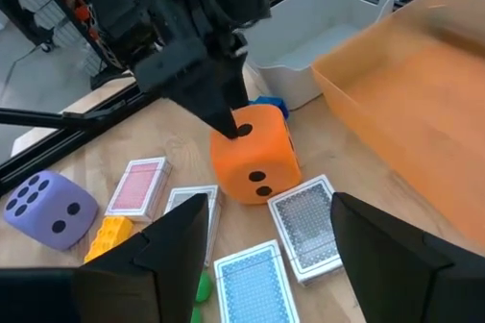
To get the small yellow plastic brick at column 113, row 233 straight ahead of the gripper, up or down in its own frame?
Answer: Down.
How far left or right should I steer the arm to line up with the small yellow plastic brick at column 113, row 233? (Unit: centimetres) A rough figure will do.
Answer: Left 16 cm.
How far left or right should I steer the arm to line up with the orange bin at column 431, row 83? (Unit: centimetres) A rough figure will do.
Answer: Right 22 cm.
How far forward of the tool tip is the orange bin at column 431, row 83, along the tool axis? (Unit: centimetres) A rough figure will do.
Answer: Around 28 cm.
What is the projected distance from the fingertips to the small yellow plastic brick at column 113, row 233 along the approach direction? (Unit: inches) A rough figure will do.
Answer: Around 9 in.
